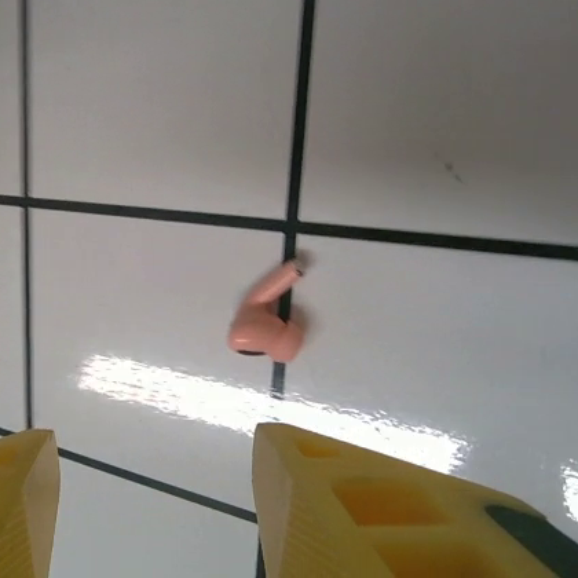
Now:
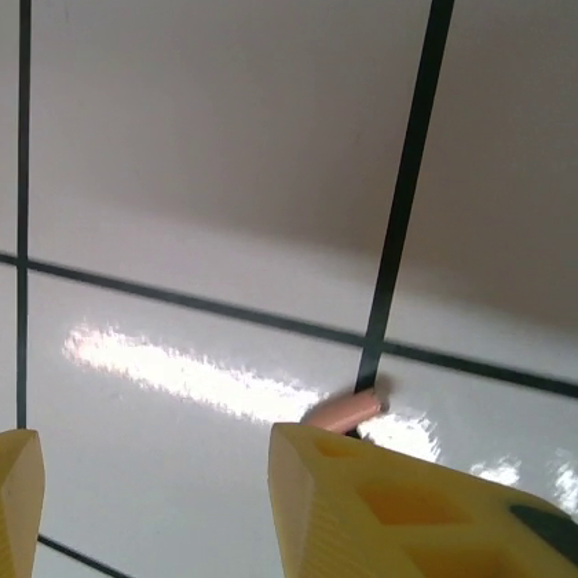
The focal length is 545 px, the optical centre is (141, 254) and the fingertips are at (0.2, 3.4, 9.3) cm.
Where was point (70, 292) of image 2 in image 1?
[63, 221]
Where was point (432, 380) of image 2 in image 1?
[336, 248]
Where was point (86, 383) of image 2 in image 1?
[77, 292]
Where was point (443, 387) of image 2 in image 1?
[345, 252]
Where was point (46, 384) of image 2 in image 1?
[46, 303]
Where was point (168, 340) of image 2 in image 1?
[139, 247]
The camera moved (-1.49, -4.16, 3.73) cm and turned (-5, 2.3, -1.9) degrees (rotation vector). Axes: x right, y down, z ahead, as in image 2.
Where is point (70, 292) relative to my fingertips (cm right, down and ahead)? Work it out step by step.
Match in image 1: (63, 221)
Lens distortion: small
Corrected for the turn = (63, 221) rotated by (5, -2.3, 1.9) degrees = (42, 170)
Disparity in y = 170 − 292 = -122 px
Pixels from centre = 170 − 254 = -84 px
Depth = (focal length × move down − pixels from centre × move ahead) ÷ disparity = (545 × (-4.16) − (-84) × 3.73) ÷ (-122) = (-2267.2 − (-313.32)) ÷ (-122) = -1953.88 ÷ (-122) = 16.0 cm
Right of the camera = (x − centre x) × depth ÷ focal length = (70 − 141) × 16.0 ÷ 545 = -2.1 cm
Down from the camera = (y − centre y) × depth ÷ focal length = (292 − 254) × 16.0 ÷ 545 = 1.1 cm
Offset = (right, down, depth) − fingertips = (-2.1, 1.1, 16.0) − (0.2, 3.4, 9.3) = (-2.3, -2.3, 6.7) cm
Between the fingers? no
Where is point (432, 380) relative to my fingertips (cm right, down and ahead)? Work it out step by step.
Match in image 1: (336, 248)
Lens distortion: small
Corrected for the turn = (336, 248) rotated by (5, -2.3, 1.9) degrees = (313, 207)
Disparity in y = 207 − 380 = -173 px
Pixels from centre = 207 − 254 = -47 px
Depth = (focal length × move down − pixels from centre × move ahead) ÷ disparity = (545 × (-4.16) − (-47) × 3.73) ÷ (-173) = (-2267.2 − (-175.31)) ÷ (-173) = -2091.89 ÷ (-173) = 12.1 cm
Right of the camera = (x − centre x) × depth ÷ focal length = (432 − 141) × 12.1 ÷ 545 = 6.5 cm
Down from the camera = (y − centre y) × depth ÷ focal length = (380 − 254) × 12.1 ÷ 545 = 2.8 cm
Offset = (right, down, depth) − fingertips = (6.5, 2.8, 12.1) − (0.2, 3.4, 9.3) = (6.3, -0.6, 2.8) cm
Between the fingers? no
